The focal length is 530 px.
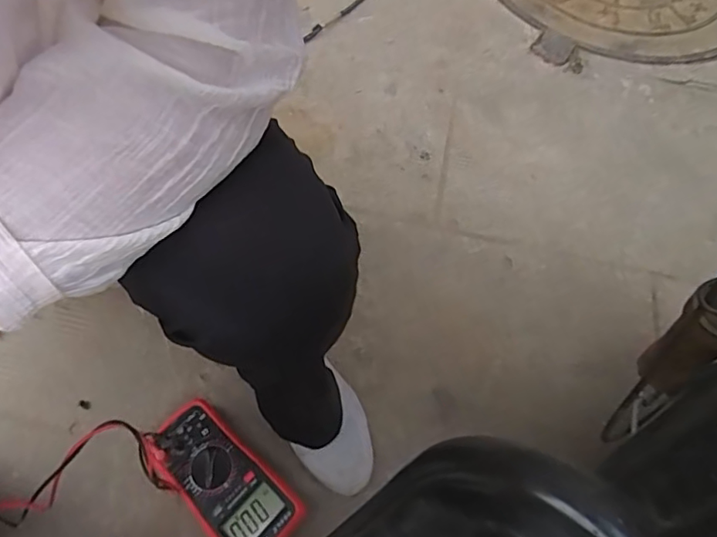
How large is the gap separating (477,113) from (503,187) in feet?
0.49

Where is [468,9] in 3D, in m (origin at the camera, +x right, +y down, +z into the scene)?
(0.213, -0.505, 1.030)

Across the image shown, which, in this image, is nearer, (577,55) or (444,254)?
(444,254)

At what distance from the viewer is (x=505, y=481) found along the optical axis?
1.109 ft

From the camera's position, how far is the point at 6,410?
643 mm

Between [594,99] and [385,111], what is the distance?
38.6 cm

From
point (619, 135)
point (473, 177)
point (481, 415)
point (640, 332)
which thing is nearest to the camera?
point (481, 415)

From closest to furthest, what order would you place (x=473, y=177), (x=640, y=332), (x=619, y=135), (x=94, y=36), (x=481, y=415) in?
(x=94, y=36) → (x=481, y=415) → (x=640, y=332) → (x=473, y=177) → (x=619, y=135)

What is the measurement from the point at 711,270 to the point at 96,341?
88.1 centimetres

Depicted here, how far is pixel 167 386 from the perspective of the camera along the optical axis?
0.68 metres

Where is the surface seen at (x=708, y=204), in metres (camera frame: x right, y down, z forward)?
(0.552, -0.103, 0.887)

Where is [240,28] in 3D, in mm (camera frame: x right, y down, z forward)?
(-46, -95, 202)

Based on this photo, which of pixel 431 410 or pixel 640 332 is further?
pixel 640 332

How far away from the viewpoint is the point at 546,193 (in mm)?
858

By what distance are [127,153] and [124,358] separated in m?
0.55

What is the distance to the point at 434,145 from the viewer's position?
0.88m

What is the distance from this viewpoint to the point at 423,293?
2.468ft

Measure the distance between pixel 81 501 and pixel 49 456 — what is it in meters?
0.07

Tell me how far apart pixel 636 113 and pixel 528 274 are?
40.9cm

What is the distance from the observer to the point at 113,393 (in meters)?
0.65

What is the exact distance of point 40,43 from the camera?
0.20 meters

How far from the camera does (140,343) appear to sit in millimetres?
696

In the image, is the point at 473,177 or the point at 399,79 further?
the point at 399,79
